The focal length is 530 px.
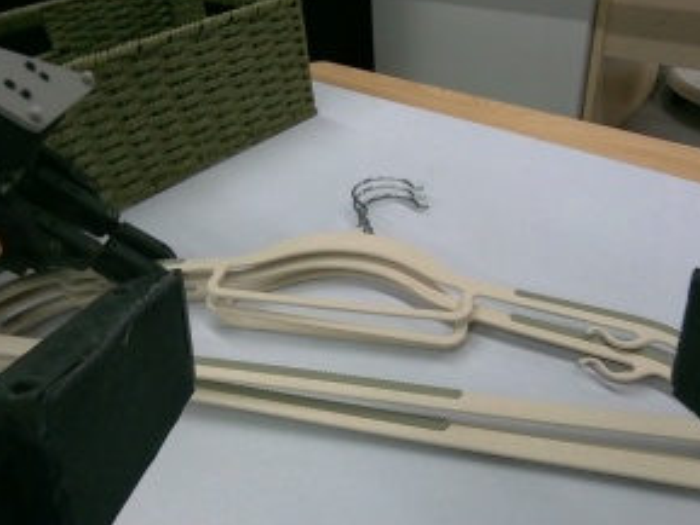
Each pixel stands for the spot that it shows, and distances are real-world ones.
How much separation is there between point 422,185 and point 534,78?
1.27m

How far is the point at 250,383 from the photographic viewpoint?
285mm

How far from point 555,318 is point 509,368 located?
0.05m

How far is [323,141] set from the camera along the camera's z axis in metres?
0.51

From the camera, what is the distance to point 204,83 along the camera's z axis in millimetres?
456

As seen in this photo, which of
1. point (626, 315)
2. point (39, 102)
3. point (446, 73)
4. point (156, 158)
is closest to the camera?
point (39, 102)

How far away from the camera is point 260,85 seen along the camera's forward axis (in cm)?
49.3

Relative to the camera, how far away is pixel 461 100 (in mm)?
589

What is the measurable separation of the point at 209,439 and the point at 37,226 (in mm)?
148

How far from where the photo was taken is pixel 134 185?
44.9cm

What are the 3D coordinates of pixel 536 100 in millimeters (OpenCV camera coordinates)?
(560, -486, 1534)

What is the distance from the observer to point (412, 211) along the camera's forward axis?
0.40 meters

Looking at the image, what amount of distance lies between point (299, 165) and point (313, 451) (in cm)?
28.5

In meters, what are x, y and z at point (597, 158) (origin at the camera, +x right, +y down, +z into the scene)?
(0.204, -0.086, 0.420)

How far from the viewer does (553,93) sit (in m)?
1.49

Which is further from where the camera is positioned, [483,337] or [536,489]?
[483,337]

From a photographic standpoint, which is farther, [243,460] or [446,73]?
[446,73]
